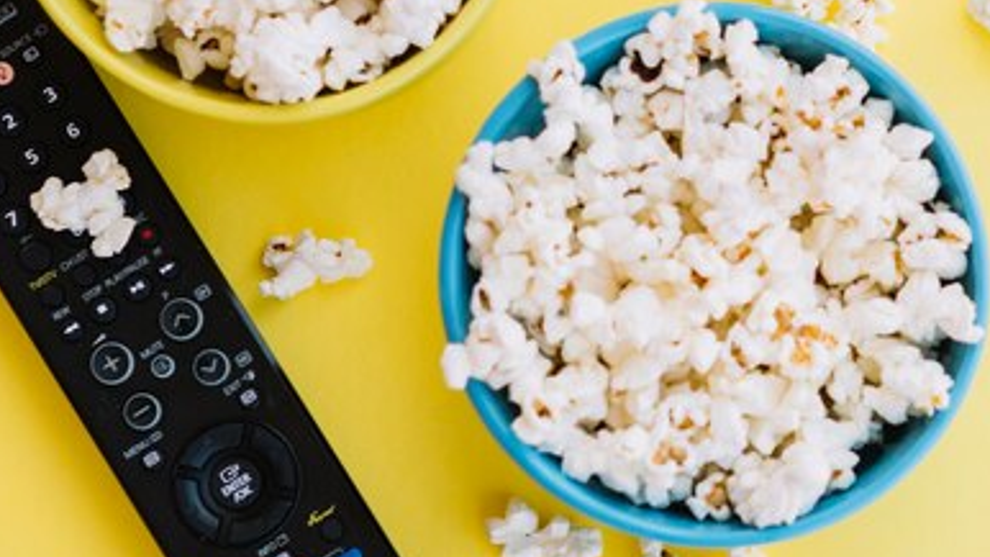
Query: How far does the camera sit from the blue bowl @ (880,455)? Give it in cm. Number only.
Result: 62.7
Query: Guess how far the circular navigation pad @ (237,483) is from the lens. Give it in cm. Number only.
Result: 67.1
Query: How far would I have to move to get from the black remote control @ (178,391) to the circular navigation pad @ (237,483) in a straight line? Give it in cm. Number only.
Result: 2.6
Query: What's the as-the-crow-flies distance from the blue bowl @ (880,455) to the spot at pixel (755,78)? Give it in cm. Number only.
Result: 8.9
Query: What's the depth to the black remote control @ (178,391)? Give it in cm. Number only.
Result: 67.2
